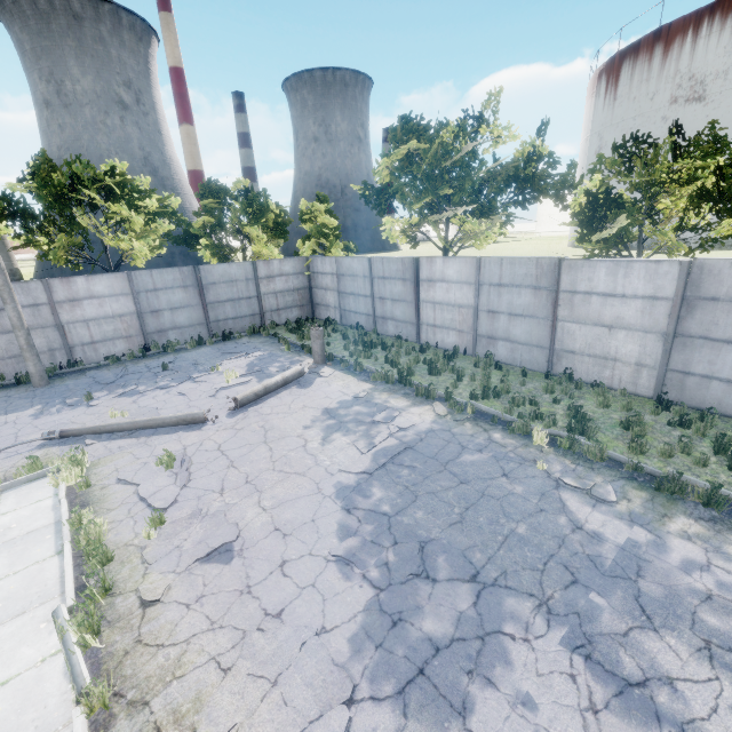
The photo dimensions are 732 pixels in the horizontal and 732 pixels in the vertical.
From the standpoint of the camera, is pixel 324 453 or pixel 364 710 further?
pixel 324 453

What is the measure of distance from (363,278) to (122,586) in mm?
15128

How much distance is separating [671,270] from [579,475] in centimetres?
577

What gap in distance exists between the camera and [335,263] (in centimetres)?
1939

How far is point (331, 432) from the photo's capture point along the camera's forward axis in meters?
9.30

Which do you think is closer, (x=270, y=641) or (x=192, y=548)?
(x=270, y=641)

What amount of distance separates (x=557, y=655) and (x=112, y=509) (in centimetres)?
760

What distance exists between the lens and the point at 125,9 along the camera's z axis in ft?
208

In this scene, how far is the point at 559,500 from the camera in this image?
21.6ft

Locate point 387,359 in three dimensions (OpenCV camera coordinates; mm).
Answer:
(808, -240, 13984)

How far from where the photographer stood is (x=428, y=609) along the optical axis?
15.8 feet

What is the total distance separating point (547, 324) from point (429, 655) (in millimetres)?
10214

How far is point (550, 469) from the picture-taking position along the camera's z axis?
739 centimetres

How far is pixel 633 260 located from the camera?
30.9ft

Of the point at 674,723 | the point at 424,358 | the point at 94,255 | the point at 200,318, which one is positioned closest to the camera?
the point at 674,723

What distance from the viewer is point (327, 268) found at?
2031cm

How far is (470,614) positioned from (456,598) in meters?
0.26

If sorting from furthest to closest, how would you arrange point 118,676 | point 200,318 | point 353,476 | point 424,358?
point 200,318 → point 424,358 → point 353,476 → point 118,676

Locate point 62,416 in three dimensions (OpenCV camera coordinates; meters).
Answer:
(-9.19, 1.54, 11.08)

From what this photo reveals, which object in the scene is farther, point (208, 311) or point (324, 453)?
point (208, 311)

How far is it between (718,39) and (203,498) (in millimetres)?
78129

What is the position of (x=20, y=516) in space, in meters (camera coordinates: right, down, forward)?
(-6.57, 2.86, 6.95)

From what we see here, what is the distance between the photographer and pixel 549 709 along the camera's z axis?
147 inches
